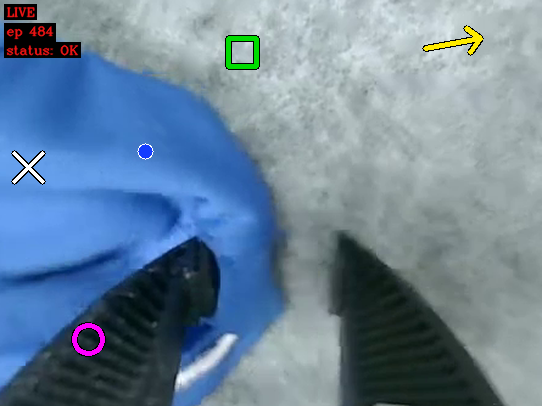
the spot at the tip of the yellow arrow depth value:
0.107 m
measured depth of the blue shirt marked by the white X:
0.101 m
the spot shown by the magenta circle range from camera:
0.095 m
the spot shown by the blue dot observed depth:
0.103 m
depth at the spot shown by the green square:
0.108 m
